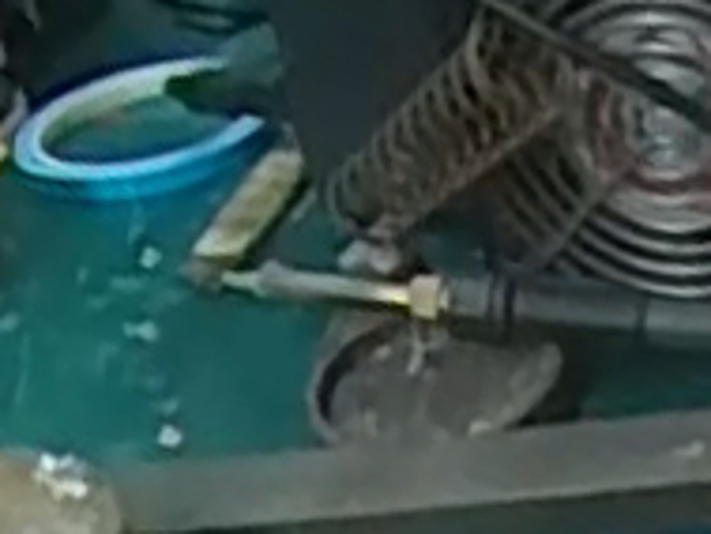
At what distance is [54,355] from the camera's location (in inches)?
25.07

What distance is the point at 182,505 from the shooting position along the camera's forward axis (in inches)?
21.00

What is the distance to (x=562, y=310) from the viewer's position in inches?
21.95

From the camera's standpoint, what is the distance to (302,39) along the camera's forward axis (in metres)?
0.622

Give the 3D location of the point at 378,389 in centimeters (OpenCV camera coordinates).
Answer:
(0.6, 3.3, 58.1)

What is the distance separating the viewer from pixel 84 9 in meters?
0.761

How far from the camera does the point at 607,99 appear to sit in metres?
0.559

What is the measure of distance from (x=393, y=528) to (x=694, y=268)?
0.119 meters

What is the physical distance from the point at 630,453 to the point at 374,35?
144 millimetres

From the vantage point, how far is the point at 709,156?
561 millimetres

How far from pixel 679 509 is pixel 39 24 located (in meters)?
0.362

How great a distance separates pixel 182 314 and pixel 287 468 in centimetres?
12.1

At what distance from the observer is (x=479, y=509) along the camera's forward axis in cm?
51.2

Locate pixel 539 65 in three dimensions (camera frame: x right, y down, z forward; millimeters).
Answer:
(48, -52, 558)

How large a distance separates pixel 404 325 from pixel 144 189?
0.542 ft

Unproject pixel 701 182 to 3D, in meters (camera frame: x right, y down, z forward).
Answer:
(0.091, -0.023, 0.566)

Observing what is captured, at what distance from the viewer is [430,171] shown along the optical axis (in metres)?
0.575
